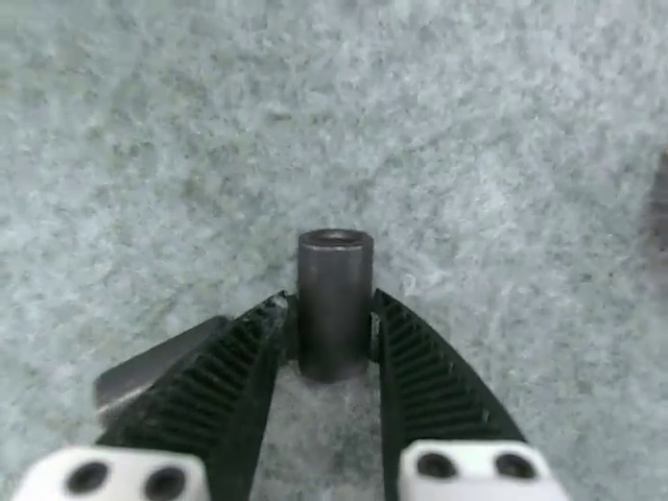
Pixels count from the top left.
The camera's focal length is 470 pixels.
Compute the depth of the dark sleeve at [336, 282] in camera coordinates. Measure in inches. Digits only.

4

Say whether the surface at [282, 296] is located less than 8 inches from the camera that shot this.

Yes.

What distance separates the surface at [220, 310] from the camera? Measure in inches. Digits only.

5

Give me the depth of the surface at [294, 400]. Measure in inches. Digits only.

5

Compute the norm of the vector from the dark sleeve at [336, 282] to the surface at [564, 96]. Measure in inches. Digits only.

3

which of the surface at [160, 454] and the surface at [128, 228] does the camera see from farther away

surface at [128, 228]

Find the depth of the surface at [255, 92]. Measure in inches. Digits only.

4

